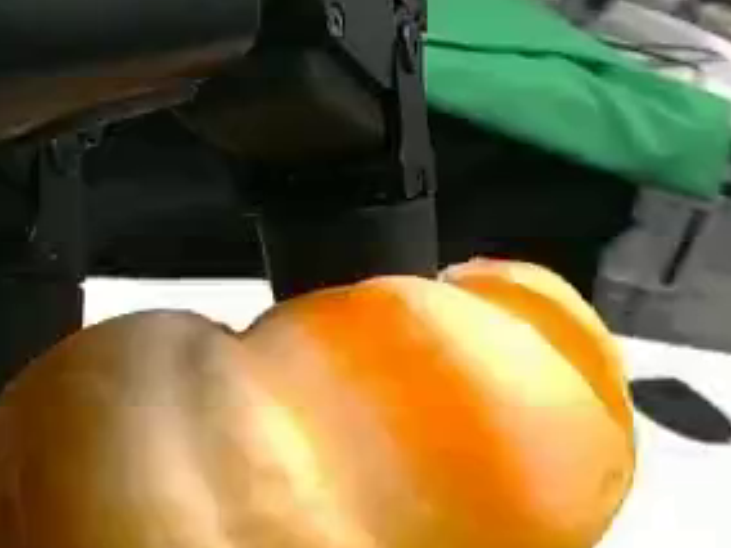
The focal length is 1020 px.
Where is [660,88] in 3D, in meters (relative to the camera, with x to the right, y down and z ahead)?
(0.221, -0.140, 0.796)

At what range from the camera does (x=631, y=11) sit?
1.508m

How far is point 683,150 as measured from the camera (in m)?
0.776

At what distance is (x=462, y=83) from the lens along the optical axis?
2.407 ft

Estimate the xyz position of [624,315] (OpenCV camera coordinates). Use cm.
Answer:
(20.8, 3.5, 84.5)

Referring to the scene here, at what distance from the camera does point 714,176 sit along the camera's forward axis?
789mm

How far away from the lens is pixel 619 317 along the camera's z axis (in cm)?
84.5

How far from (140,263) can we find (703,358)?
1.218 feet

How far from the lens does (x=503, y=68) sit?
2.477ft

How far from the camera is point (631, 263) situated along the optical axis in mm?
830

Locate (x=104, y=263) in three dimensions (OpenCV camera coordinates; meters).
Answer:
(-0.182, -0.007, 0.696)

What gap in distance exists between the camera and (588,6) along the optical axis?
4.383 ft

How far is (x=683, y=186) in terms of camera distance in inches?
31.03
